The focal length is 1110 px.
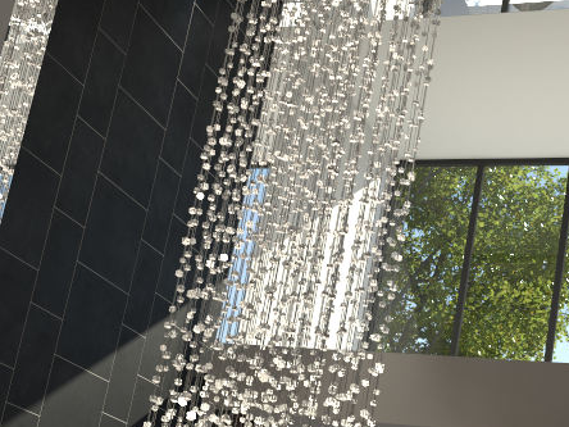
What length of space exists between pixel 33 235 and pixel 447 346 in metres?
4.86

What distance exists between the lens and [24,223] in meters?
6.03

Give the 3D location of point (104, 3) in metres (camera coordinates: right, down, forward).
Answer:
(-1.03, -1.18, 6.72)

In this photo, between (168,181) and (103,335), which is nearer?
(103,335)

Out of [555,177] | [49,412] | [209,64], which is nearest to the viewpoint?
[49,412]

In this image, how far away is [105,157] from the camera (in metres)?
6.69

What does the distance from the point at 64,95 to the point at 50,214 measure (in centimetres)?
67

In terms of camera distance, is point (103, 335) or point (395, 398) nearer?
point (103, 335)

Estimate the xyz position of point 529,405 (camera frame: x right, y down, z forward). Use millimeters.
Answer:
(1589, 1237, 6982)

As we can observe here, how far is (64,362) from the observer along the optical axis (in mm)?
6288

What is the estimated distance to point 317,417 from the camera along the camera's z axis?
7569 mm

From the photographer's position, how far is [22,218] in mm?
6008

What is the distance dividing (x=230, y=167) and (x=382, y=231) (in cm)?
93

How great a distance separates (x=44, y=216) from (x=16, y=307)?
541 mm

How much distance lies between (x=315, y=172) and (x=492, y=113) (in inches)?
145

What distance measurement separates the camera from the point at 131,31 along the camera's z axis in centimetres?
695

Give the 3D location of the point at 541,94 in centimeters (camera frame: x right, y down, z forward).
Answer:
(213, -97, 925)

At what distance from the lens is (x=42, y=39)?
6208mm

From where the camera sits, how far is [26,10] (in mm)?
6091

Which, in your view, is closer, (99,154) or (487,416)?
(99,154)

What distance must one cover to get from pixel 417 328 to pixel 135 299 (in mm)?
3861

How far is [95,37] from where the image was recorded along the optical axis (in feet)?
21.7

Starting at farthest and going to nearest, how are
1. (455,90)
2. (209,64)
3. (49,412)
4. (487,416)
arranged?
(455,90) → (209,64) → (487,416) → (49,412)
